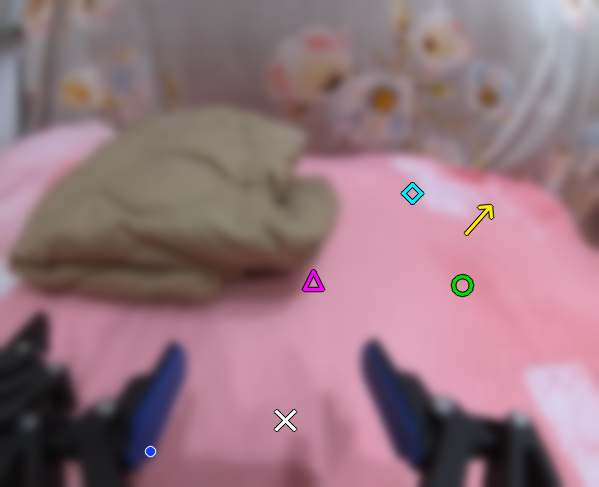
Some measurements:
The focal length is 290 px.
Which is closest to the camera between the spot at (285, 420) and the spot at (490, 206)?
The spot at (285, 420).
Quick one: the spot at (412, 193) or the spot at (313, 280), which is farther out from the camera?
The spot at (412, 193).
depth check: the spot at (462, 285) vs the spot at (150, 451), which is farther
The spot at (462, 285).
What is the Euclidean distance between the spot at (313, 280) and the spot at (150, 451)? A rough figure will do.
0.20 metres.
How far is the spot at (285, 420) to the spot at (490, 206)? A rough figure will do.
0.64 metres.
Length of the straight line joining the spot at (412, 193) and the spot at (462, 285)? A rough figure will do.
0.25 metres.
